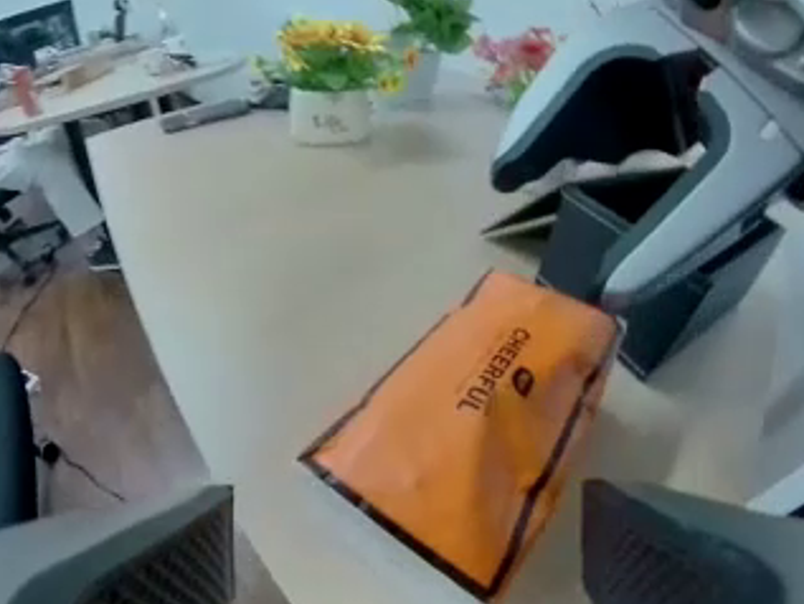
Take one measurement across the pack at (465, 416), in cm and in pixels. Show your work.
True size ≈ 8.0 cm
Opposite edges: (401, 361), (558, 497)
Size in pixels = sqrt((558 - 401)^2 + (497 - 361)^2) = 208 px
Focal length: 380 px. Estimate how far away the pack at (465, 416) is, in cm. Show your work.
Distance = focal length * true size / size in pixels = 380 * 8.0 / 208 = 14.6 cm
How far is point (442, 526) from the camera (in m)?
0.112
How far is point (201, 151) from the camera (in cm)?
49.5
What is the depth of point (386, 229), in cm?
36.9
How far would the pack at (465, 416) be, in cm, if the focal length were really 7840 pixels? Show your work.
Distance = focal length * true size / size in pixels = 7840 * 8.0 / 208 = 301.5 cm
